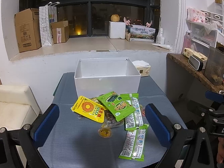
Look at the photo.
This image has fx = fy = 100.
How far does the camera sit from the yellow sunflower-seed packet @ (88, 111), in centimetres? about 37.7 centimetres
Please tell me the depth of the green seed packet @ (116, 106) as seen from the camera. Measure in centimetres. about 36.1 centimetres
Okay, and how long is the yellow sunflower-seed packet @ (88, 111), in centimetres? about 12.5 centimetres
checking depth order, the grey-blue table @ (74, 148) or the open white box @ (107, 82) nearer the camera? the grey-blue table
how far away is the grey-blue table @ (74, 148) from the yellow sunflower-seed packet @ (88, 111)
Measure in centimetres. about 15.4 centimetres
